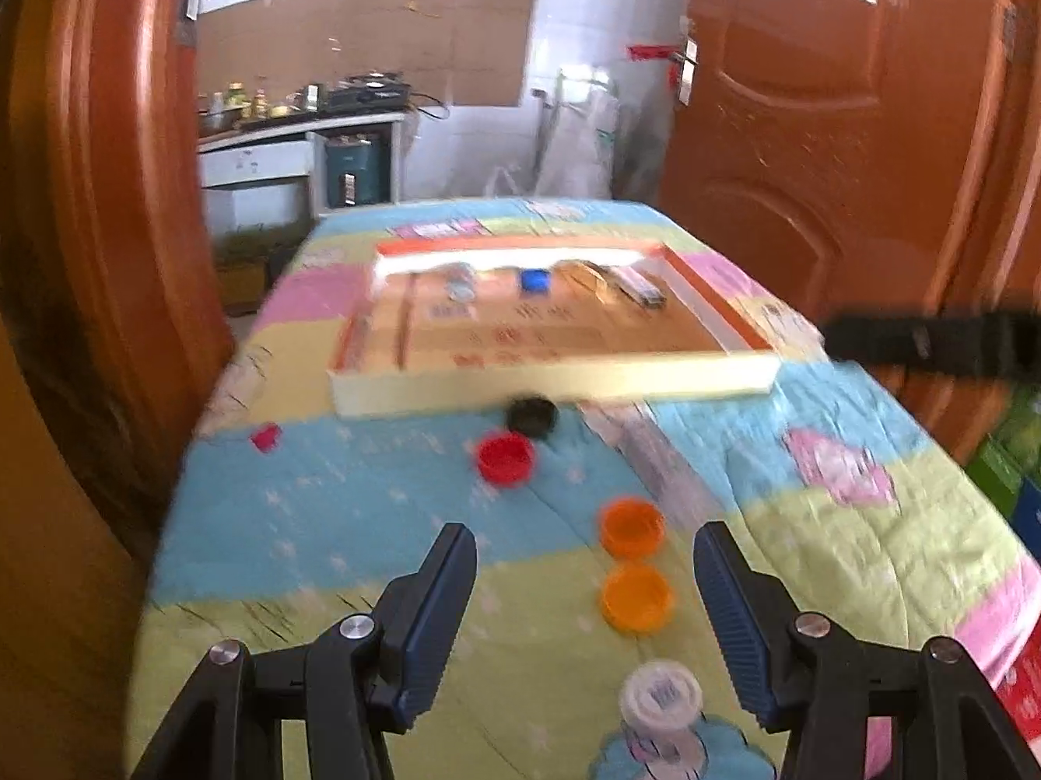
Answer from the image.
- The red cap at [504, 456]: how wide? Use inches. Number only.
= 1.2
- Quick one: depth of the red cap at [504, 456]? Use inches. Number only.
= 9.9
